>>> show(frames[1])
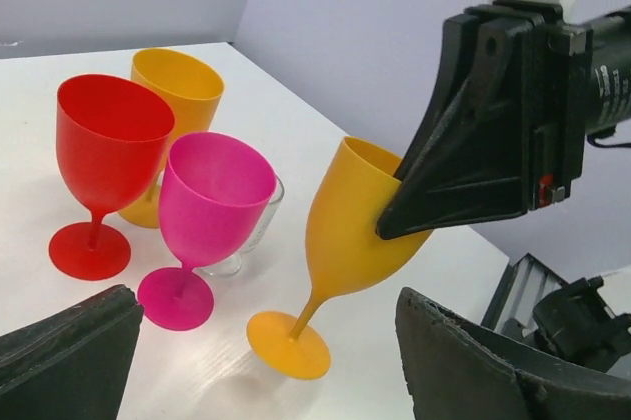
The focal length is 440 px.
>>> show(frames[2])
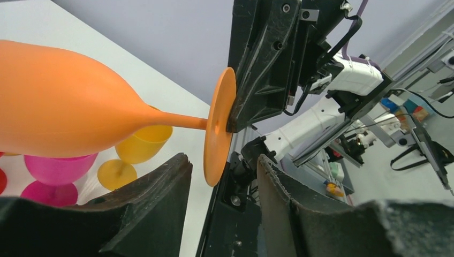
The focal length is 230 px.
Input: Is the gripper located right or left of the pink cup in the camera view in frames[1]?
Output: right
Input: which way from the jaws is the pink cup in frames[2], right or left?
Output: left
